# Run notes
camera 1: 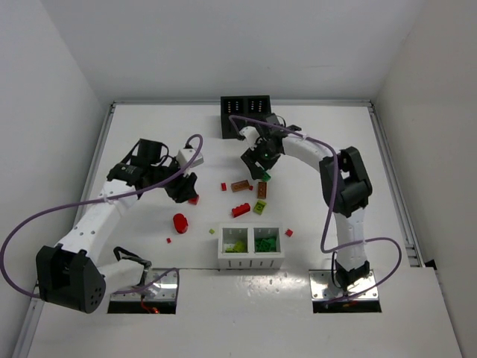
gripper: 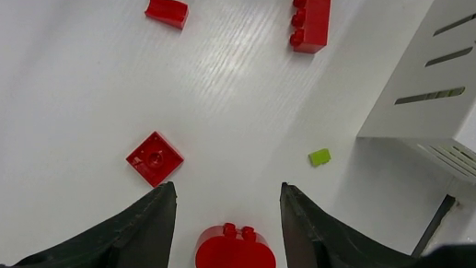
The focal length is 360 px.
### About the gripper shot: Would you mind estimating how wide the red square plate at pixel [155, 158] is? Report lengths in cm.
3.3

